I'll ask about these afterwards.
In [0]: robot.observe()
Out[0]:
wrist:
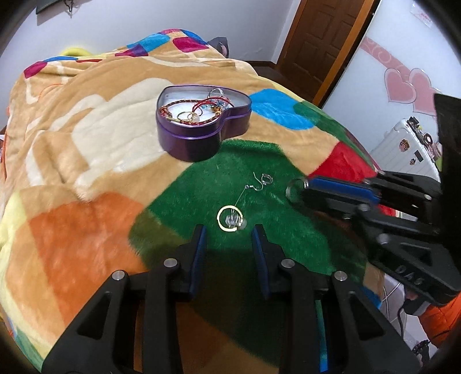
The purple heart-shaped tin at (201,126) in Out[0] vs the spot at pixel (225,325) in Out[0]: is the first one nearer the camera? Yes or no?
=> No
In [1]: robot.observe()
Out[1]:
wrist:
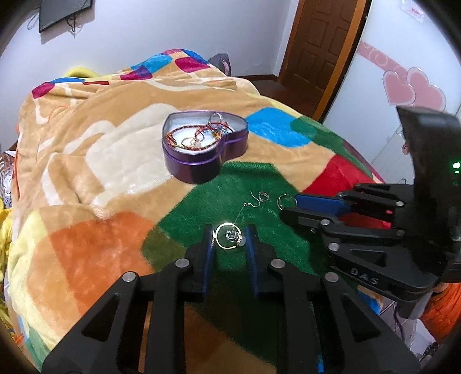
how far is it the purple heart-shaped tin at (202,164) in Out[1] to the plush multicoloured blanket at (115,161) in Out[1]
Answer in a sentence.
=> The purple heart-shaped tin at (202,164) in Out[1] and the plush multicoloured blanket at (115,161) in Out[1] are 116 mm apart.
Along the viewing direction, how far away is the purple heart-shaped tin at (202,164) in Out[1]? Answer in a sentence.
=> The purple heart-shaped tin at (202,164) in Out[1] lies at roughly 156 mm from the camera.
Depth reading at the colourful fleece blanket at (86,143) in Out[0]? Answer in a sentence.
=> The colourful fleece blanket at (86,143) in Out[0] sits 139 mm from the camera.
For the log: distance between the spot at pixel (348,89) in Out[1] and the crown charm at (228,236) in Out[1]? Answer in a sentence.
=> Measured point to point, the spot at pixel (348,89) in Out[1] and the crown charm at (228,236) in Out[1] are 1172 mm apart.
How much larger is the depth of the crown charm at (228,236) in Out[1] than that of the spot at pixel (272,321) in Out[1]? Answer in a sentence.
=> From the camera, the crown charm at (228,236) in Out[1] is more distant than the spot at pixel (272,321) in Out[1] by 45 mm.
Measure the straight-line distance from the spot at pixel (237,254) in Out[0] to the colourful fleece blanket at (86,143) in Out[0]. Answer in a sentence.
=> From the spot at pixel (237,254) in Out[0] to the colourful fleece blanket at (86,143) in Out[0] it is 185 mm.
